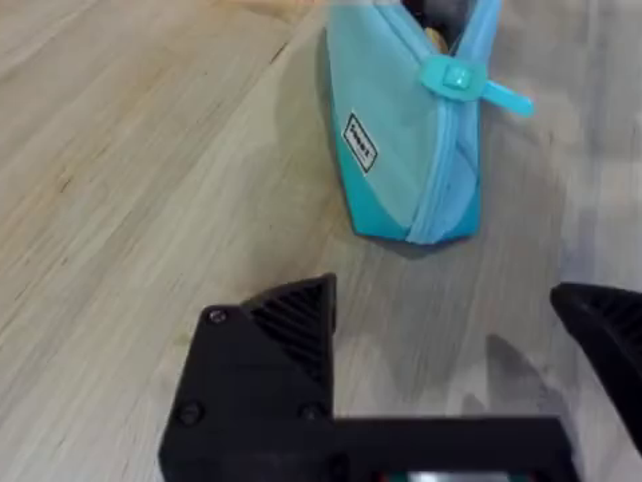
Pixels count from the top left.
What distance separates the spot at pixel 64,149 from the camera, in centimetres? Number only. 30
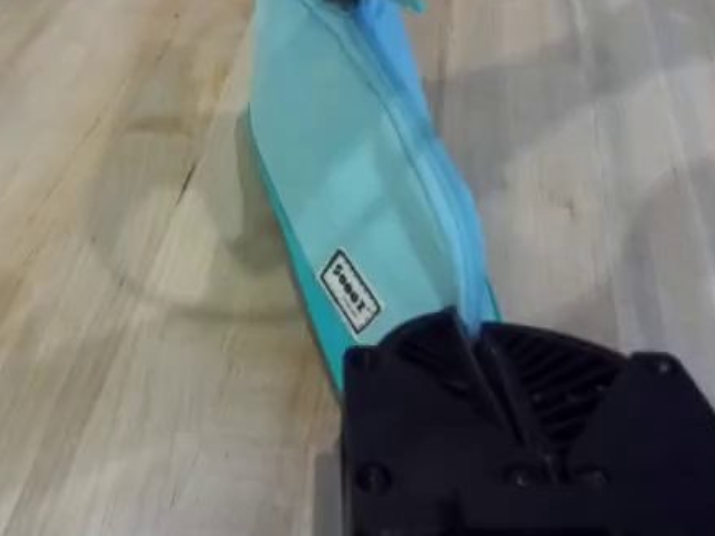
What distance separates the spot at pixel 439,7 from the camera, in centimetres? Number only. 44
